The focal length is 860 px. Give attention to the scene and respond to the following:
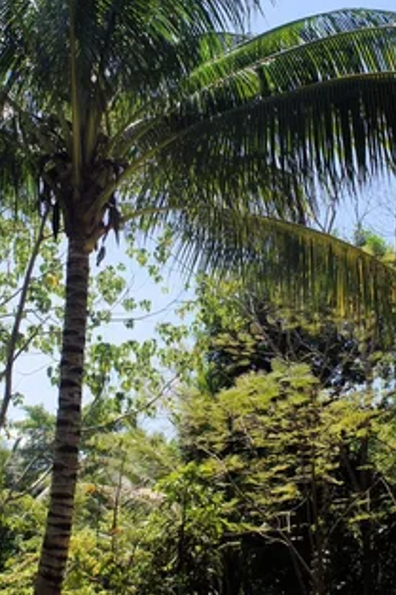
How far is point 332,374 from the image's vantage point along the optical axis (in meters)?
14.2

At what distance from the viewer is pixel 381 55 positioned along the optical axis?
7.14m

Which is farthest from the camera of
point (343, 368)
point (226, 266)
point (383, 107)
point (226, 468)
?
point (343, 368)

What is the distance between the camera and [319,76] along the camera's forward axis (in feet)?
23.6

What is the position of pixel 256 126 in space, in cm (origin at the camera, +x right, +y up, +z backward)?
(48, 139, -697)

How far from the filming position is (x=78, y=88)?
6.88 meters

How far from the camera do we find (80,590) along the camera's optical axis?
8.94 m

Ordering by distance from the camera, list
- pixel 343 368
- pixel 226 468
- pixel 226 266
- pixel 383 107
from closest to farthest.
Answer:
pixel 383 107
pixel 226 266
pixel 226 468
pixel 343 368

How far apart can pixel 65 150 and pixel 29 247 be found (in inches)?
125

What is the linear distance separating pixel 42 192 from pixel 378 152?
112 inches

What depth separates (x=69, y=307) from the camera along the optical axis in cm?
717

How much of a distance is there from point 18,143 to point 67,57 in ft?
2.78

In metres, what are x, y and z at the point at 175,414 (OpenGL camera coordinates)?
(-0.35, -1.76, -13.06)

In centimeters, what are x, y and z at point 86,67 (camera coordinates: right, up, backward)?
(-90, 185, -684)

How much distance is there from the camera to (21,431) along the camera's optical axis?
25.6m

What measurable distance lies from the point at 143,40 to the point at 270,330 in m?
8.30

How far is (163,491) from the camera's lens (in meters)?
9.62

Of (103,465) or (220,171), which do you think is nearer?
(220,171)

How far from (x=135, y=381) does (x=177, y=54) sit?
467 cm

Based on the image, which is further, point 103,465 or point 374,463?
point 103,465

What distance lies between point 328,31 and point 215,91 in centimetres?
110

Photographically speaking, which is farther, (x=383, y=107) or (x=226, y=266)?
(x=226, y=266)

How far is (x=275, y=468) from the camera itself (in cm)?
1084
